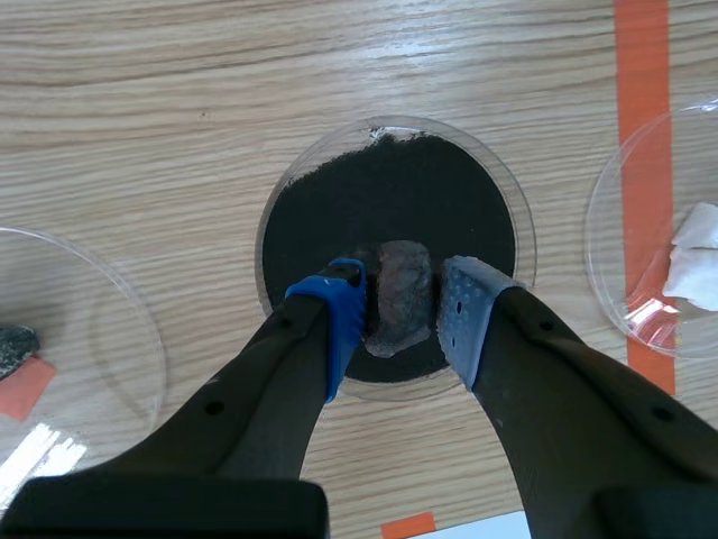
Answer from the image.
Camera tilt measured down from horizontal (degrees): 80 deg
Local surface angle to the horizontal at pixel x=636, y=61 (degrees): 0 deg
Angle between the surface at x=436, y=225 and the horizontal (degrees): 1 deg
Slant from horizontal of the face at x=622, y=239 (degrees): 0 deg
